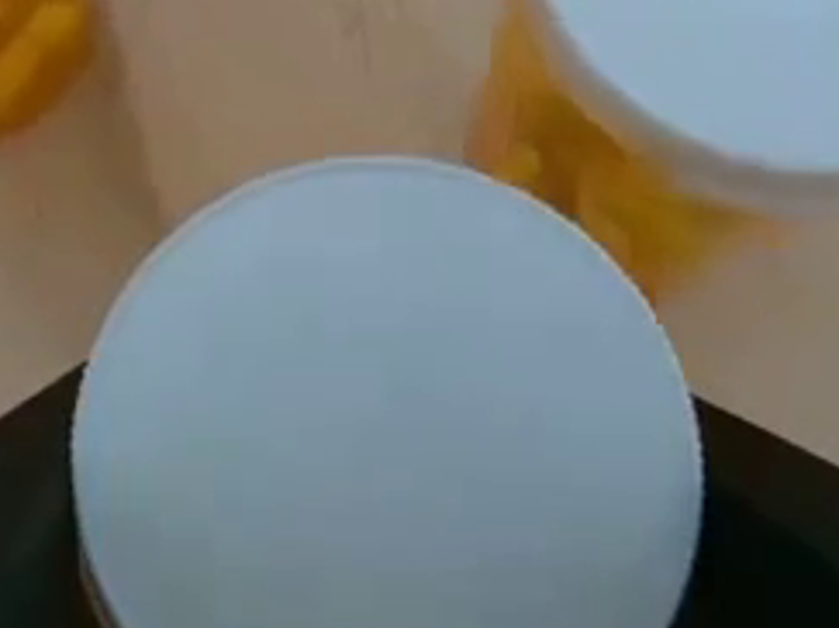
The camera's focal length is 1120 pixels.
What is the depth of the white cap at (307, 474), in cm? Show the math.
True size: about 4.4 cm
Endpoints: (74, 474), (699, 474)
Apparent size = 699 - 74 = 625 px
Depth = focal length * true size / apparent size = 1120 * 4.4 / 625 = 7.9 cm
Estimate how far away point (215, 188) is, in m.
0.158
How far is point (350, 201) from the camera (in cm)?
8.4
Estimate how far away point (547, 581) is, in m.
0.075
